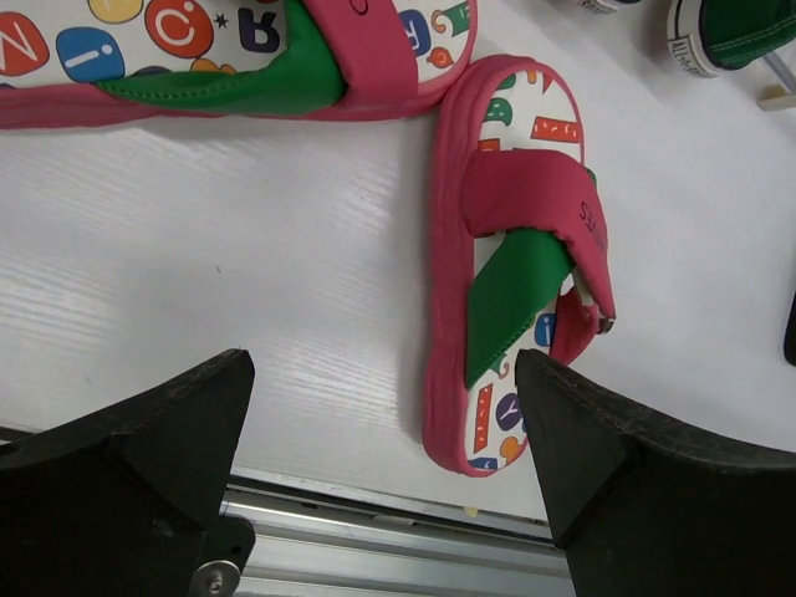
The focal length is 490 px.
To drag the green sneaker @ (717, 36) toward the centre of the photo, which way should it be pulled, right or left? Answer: left
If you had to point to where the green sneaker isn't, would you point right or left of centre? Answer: left
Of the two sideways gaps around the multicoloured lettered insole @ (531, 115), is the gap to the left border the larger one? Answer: yes
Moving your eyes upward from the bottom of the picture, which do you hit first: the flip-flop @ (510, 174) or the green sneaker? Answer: the flip-flop
